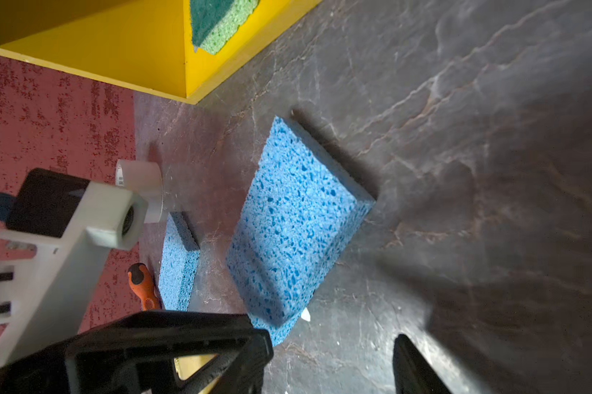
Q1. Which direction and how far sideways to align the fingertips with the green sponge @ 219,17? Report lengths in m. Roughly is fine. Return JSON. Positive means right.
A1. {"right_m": -0.07}

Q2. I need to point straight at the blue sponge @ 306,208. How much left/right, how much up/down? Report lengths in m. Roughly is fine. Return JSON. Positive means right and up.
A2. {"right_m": -0.01, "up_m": 0.03}

